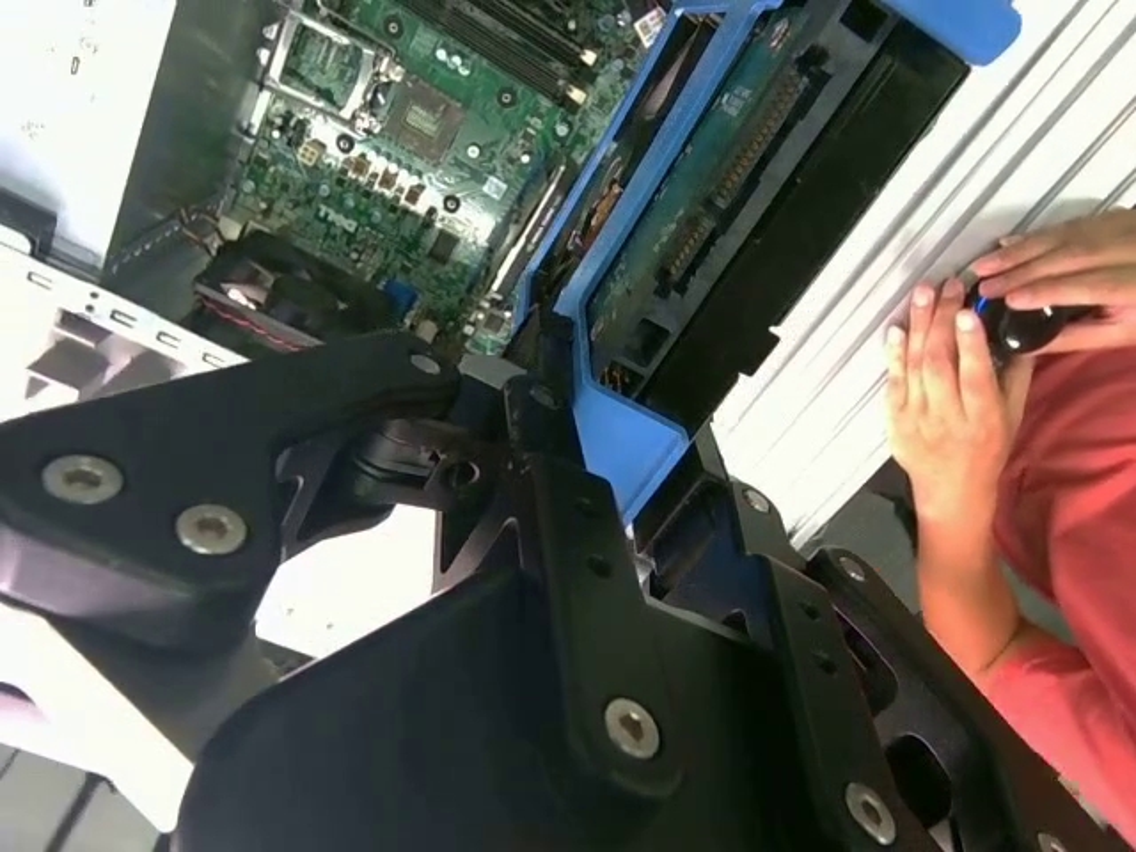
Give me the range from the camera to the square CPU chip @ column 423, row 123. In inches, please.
17.2 inches
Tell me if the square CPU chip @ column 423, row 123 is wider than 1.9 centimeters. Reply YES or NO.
YES
